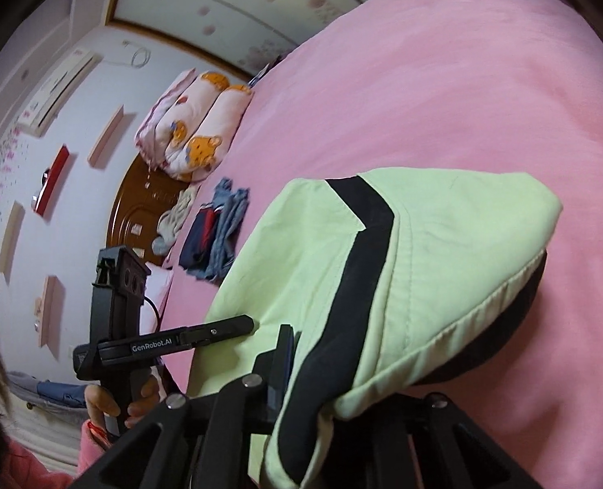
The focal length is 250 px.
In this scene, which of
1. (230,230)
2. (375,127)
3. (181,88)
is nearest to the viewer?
(375,127)

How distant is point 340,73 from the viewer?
53.9cm

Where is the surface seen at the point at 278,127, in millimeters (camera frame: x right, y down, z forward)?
(-71, -364, 720)

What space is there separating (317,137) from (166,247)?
1241mm

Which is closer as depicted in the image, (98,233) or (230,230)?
(230,230)

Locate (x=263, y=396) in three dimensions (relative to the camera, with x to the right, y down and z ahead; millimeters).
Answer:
(-13, 52, 74)

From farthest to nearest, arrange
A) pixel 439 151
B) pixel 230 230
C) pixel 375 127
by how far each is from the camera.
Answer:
pixel 230 230 > pixel 375 127 > pixel 439 151

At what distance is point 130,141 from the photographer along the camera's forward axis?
1416mm

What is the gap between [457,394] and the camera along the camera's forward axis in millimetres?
138

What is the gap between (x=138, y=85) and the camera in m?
1.43

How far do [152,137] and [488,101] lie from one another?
4.887 feet

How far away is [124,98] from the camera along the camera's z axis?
1366 millimetres

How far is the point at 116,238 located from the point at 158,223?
0.31 metres

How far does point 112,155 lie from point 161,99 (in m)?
0.58

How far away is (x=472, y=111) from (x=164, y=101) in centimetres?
152.5

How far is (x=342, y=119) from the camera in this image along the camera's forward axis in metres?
0.44

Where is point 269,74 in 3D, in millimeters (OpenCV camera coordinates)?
(-208, -1092, 1322)

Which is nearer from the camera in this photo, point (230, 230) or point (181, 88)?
point (230, 230)

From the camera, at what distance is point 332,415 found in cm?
6.5

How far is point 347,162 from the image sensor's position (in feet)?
1.23

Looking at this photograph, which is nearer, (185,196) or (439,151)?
(439,151)

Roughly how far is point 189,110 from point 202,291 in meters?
1.08

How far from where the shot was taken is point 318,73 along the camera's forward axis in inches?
26.31
